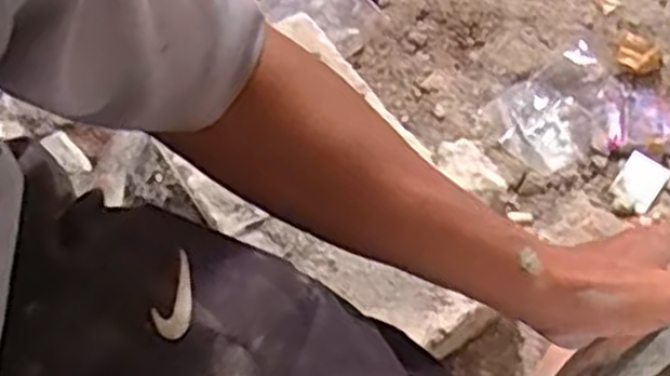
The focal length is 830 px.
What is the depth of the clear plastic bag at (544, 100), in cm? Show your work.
Opposite edges: (503, 149), (609, 74)
Real size ≈ 14.0 cm
Size in the image = √((609 − 503)² + (149 − 74)²) = 130 px
Depth = focal length × real size / size in the image = 830 × 14.0 / 130 = 89.4 cm
